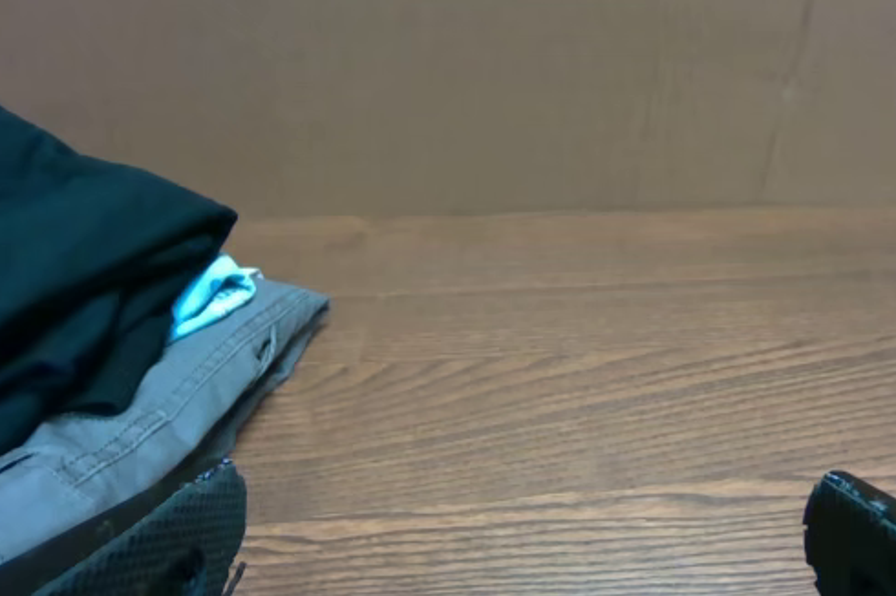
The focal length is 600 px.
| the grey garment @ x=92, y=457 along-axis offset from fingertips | 10.9 centimeters. |
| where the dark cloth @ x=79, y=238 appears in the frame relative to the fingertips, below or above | Above. |
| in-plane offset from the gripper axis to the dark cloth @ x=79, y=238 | Left: 21.7 centimeters, down: 3.3 centimeters. |
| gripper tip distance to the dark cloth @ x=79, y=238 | 29.2 centimeters. |
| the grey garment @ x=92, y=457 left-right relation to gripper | Left. |
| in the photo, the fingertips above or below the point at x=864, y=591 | Above. |
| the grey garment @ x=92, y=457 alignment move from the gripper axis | Left: 17.5 centimeters, down: 9.4 centimeters. |
